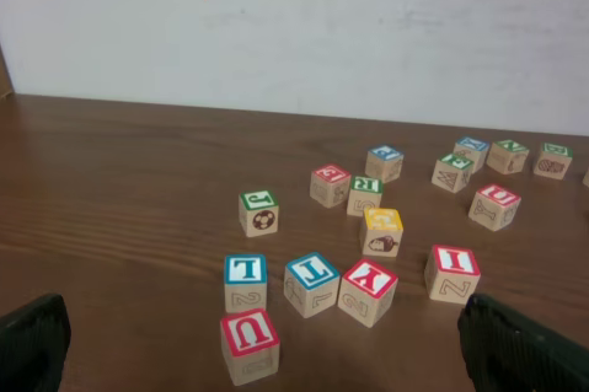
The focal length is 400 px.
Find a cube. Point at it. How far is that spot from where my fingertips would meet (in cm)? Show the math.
Where the fingertips would meet: pixel (256, 317), depth ~ 9.5 cm
Cube: pixel (369, 282), depth ~ 28.4 cm
Ahead = object depth - fingertip depth = 28.4 - 9.5 = 18.9 cm
Right of the fingertips ~ 7.8 cm
Down from the fingertips ~ 4.1 cm
Straight-line distance = sqrt(ahead**2 + right**2 + down**2) = sqrt(18.9**2 + 7.8**2 + 4.1**2) = 20.9 cm
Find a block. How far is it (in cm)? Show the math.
Location: (311, 282)
Edges: (298, 258), (324, 308)
Size in pixels = sqrt((324 - 298)**2 + (308 - 258)**2) = 56 px
Real size ~ 4.1 cm
Depth = focal length * real size / size in pixels = 400 * 4.1 / 56 = 29.3 cm
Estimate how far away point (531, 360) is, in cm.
7.1
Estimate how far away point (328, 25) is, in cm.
55.1
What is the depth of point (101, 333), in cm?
27.9
